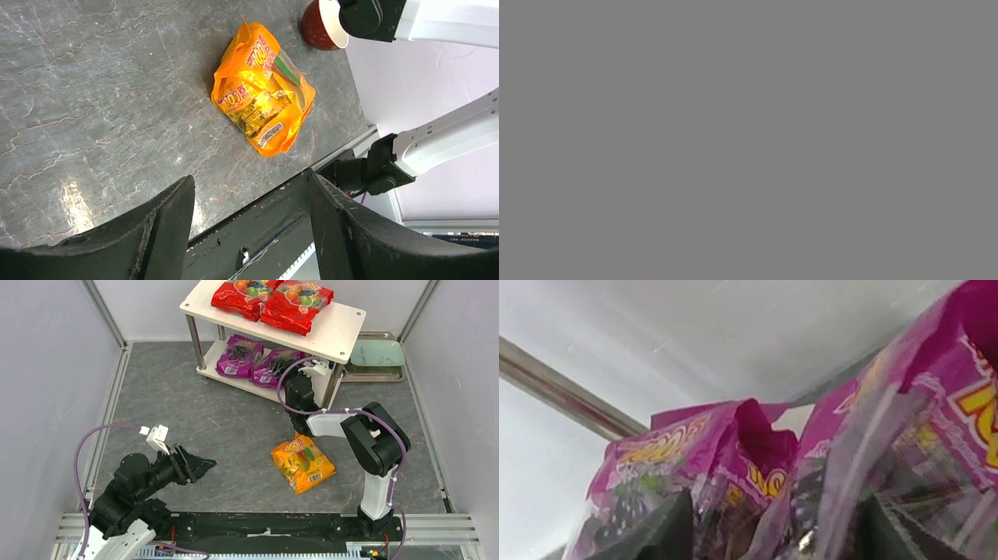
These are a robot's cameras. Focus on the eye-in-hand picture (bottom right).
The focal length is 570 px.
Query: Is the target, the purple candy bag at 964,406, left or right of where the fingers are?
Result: right
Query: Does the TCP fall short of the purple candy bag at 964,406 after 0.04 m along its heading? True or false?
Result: false
